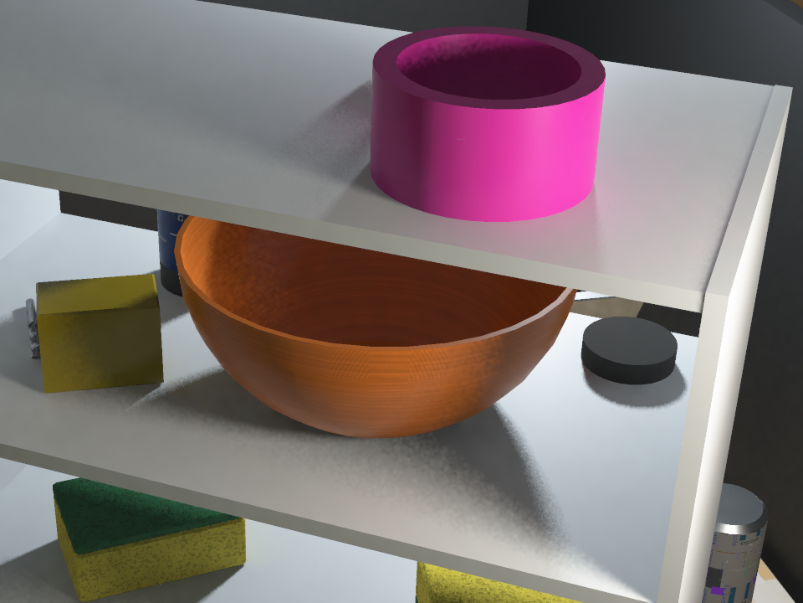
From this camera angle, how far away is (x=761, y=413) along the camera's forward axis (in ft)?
3.693

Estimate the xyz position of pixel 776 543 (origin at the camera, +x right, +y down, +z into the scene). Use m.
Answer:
(0.288, 0.186, 1.126)

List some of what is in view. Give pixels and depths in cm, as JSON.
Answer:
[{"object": "sponge", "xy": [139, 538], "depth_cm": 81.4}, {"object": "block", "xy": [99, 332], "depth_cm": 72.4}]

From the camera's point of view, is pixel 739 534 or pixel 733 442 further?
pixel 733 442

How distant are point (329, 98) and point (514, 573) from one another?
236mm

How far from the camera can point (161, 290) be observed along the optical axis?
83.0 cm

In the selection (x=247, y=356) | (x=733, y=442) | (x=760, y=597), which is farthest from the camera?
(x=733, y=442)

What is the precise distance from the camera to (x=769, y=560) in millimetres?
1140

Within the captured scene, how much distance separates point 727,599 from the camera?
96.8 cm

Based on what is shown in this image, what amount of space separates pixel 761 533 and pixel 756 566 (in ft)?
0.094

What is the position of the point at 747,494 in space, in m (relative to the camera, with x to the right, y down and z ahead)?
(0.229, 0.128, 0.972)

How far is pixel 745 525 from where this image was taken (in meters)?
0.944

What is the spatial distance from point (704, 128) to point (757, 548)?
0.381m

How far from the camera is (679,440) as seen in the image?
71.9 centimetres

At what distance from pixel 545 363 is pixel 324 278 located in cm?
12.8

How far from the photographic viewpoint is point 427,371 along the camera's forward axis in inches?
25.01

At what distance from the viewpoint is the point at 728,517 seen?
0.950 m

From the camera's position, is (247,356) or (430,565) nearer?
(247,356)
